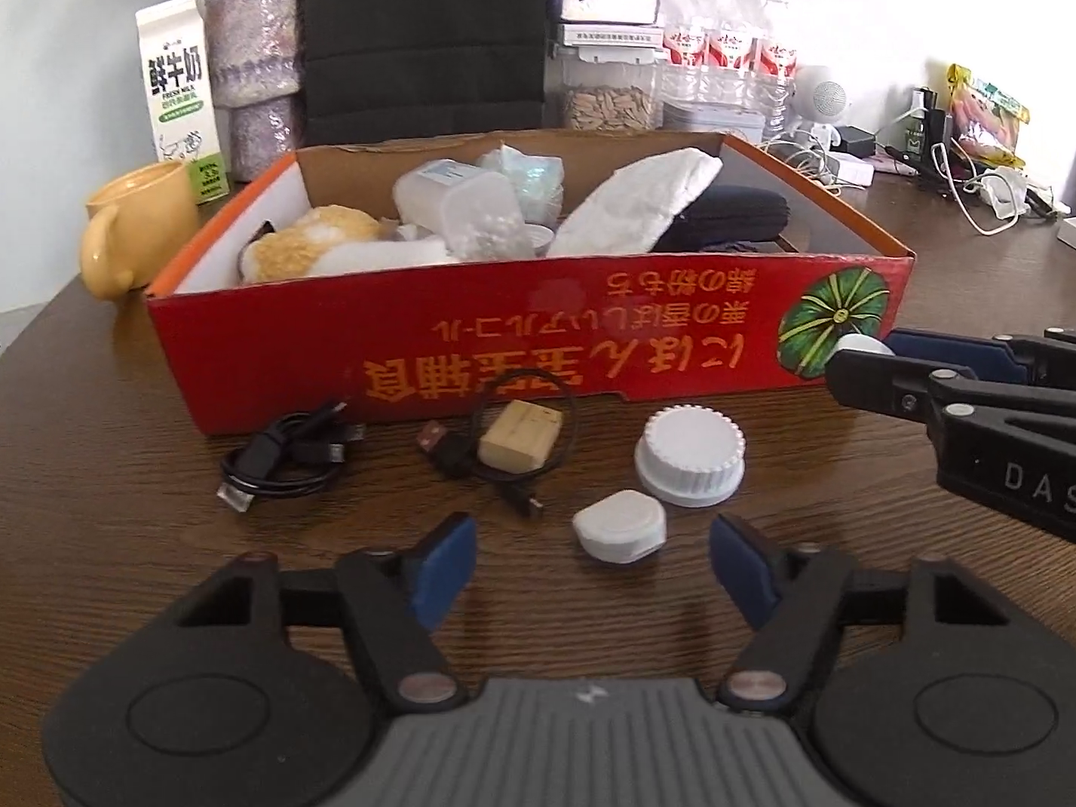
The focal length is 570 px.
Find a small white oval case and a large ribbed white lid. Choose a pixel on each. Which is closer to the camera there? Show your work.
Small white oval case: pixel (619, 526), depth ≈ 17.3 cm
Large ribbed white lid: pixel (687, 458), depth ≈ 19.4 cm
Compare the depths: 17.3 < 19.4
Closer to the camera: small white oval case
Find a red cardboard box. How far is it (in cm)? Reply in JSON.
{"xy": [522, 349], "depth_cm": 21.1}
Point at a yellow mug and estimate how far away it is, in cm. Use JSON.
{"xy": [133, 236], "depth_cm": 29.7}
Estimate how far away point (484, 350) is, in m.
0.207
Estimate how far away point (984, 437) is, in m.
0.101
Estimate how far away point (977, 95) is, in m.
0.644
